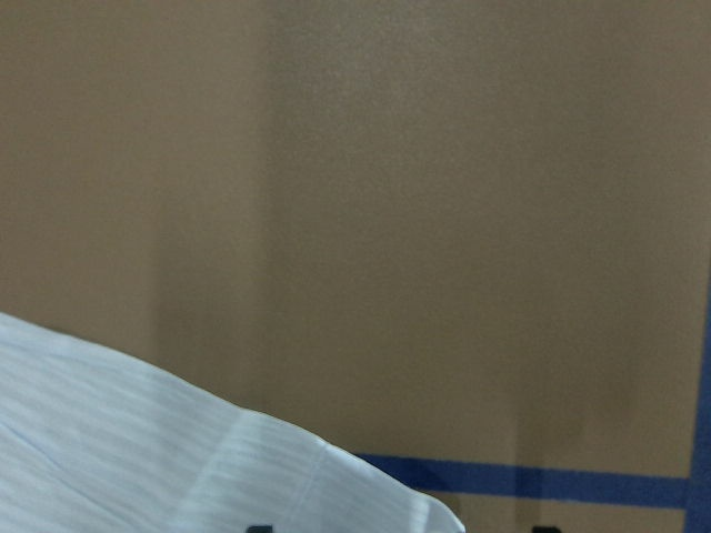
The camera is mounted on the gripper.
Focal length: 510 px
1. quick q: the spot at <419, 284> under 96 millimetres from the cam? Answer yes or no.
no
2. Estimate how far the spot at <384, 438> lies from the spot at <419, 284> in the physical scene. (Unit: mm)
49
3. How much distance separates the camera from the spot at <434, 36> (mm)?
158
4. How far off is the spot at <384, 438> from whoever took this picture (mm)?
160
5. If I'm looking through this camera, how far away is the spot at <298, 412> (mm)?
160
